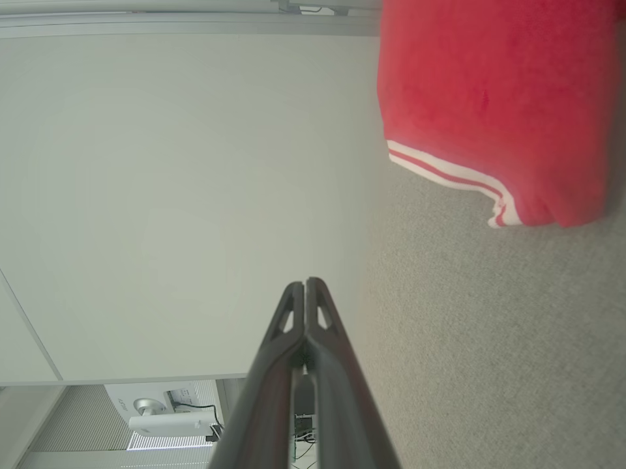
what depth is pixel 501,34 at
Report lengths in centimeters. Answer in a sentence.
The range from the camera to pixel 501,34 is 13.1 centimeters.
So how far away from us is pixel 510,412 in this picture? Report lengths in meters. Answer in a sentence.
The distance between the lens and pixel 510,412 is 0.174 meters.
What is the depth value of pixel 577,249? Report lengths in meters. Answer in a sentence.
The range from the camera to pixel 577,249 is 0.137 meters.
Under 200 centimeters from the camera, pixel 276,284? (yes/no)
yes
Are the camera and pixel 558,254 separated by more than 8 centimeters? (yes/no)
yes
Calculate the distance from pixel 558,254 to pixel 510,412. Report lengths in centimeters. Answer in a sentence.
The segment joining pixel 558,254 and pixel 510,412 has a length of 9.6 centimeters.
